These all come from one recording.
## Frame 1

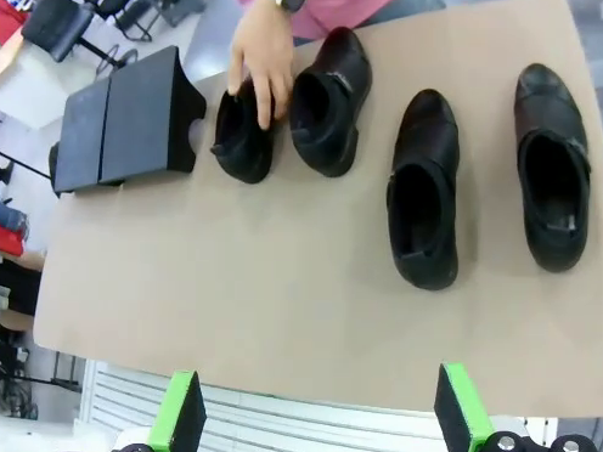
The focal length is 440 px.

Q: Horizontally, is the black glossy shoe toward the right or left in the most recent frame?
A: right
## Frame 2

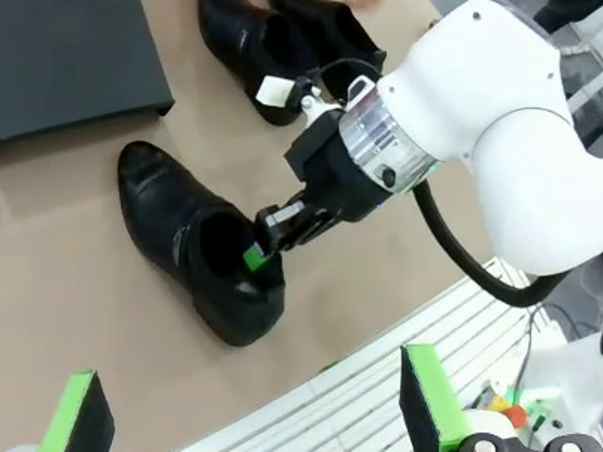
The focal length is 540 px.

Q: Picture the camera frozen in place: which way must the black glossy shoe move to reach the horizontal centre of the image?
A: right
